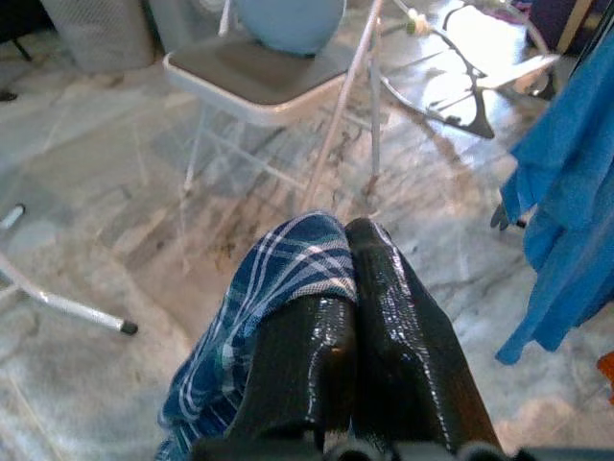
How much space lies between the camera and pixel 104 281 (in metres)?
0.95

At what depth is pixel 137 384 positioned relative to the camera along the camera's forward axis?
0.80 meters

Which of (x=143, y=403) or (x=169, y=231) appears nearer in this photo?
(x=143, y=403)

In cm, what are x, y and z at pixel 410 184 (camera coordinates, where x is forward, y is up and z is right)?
(117.0, 12.6, 31.0)

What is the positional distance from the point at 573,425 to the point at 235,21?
1.15 m

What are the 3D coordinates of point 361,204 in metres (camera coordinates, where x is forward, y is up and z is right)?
(1.120, 0.065, 0.155)

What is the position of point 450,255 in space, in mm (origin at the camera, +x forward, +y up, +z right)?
(999, -75, 368)

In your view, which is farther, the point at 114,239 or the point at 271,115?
the point at 114,239

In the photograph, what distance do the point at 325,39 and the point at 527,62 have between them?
82.5 centimetres

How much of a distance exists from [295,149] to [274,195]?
225mm

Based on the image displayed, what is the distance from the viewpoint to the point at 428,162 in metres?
1.23

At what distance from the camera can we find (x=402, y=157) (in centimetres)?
125.2

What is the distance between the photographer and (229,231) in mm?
1045

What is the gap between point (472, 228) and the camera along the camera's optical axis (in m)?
1.06

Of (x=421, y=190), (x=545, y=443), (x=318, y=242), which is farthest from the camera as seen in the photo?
(x=421, y=190)

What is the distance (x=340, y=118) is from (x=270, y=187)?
0.38 m

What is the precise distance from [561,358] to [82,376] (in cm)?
101.6

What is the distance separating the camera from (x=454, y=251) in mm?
1008

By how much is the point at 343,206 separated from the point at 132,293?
0.59 metres

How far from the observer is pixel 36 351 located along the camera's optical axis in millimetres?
843

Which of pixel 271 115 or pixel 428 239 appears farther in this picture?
pixel 428 239

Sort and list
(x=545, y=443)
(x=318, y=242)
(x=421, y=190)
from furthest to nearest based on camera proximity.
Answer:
1. (x=421, y=190)
2. (x=545, y=443)
3. (x=318, y=242)

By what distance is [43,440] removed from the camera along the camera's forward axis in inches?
28.87
